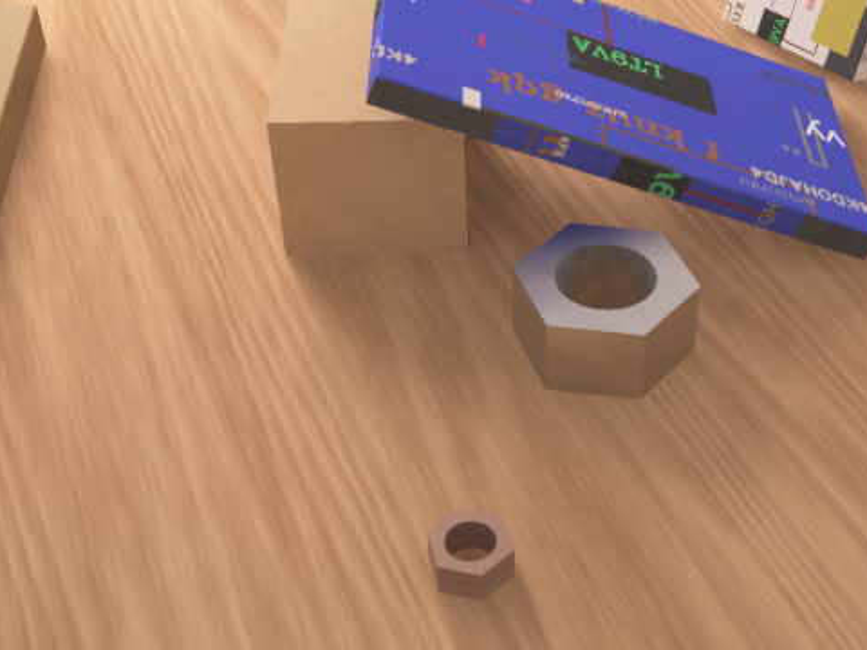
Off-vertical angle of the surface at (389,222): 0°
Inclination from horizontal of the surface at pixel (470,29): 22°
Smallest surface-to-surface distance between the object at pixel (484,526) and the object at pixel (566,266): 5 cm
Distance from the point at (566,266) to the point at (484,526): 8 cm
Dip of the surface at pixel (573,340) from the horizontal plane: 90°
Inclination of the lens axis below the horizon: 41°
